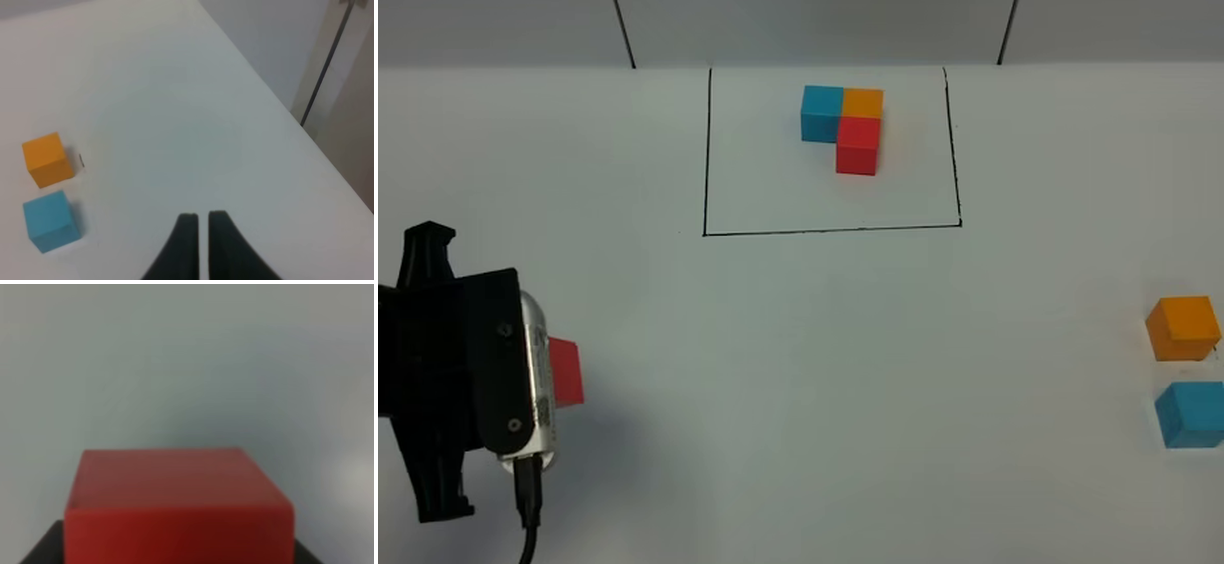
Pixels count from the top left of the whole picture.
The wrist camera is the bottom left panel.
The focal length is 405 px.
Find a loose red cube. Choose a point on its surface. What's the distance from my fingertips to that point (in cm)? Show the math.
Where the fingertips would meet: at (170, 534), depth: about 11.7 cm
Loose red cube: at (180, 522), depth: about 8.1 cm
Ahead = object depth - fingertip depth = 8.1 - 11.7 = -3.6 cm
Right of the fingertips: about 0.0 cm
Down from the fingertips: about -1.4 cm
Straight-line distance = sqrt(ahead^2 + right^2 + down^2) = sqrt((-3.6)^2 + 0.0^2 + (-1.4)^2) = 3.9 cm
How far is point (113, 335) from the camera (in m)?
0.239
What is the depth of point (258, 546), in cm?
8.3
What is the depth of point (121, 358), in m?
0.237
